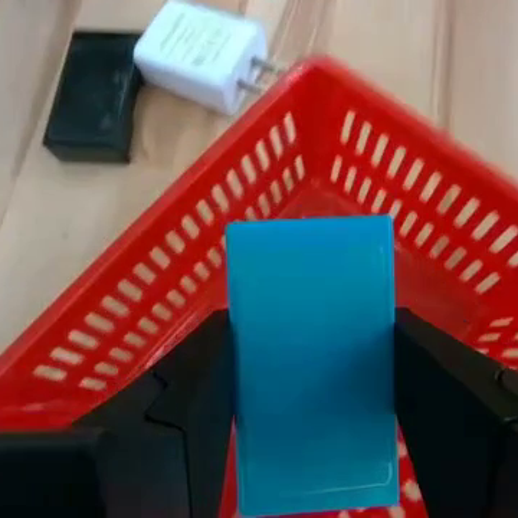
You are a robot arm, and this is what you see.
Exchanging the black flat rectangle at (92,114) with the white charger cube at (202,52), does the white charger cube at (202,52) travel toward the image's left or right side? left
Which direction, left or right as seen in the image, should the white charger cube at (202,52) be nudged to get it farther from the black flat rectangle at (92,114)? right
